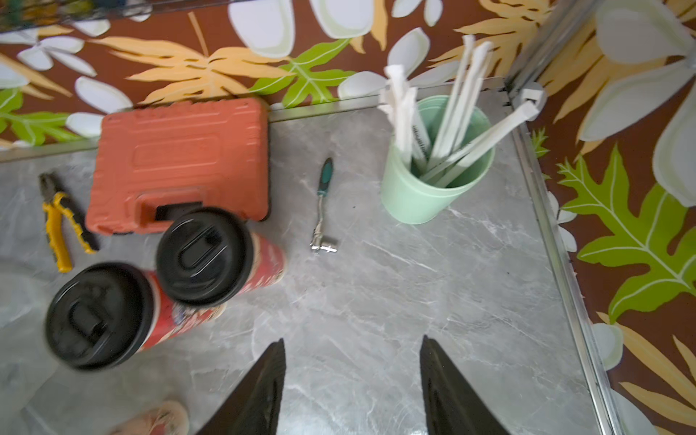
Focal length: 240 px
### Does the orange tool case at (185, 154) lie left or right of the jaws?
left

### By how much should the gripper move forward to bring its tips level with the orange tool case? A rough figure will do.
0.31 metres

